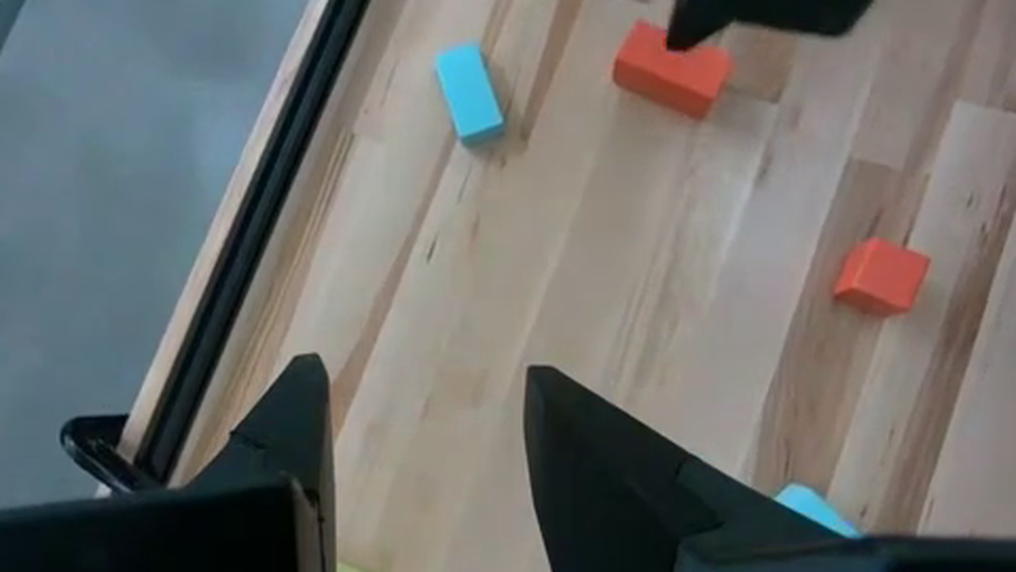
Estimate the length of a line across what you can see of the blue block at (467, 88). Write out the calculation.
Real size: about 6.4 cm
Edge pixels: (455, 49), (484, 140)
Size in the image = sqrt((484 - 455)^2 + (140 - 49)^2) = 96 px
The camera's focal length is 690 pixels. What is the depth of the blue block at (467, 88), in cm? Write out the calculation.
Depth = focal length * real size / size in the image = 690 * 6.4 / 96 = 46.0 cm
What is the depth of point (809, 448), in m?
0.371
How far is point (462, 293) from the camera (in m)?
0.428
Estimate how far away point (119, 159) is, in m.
1.551
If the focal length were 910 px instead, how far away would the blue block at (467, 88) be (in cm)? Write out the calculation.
Depth = focal length * real size / size in the image = 910 * 6.4 / 96 = 60.7 cm
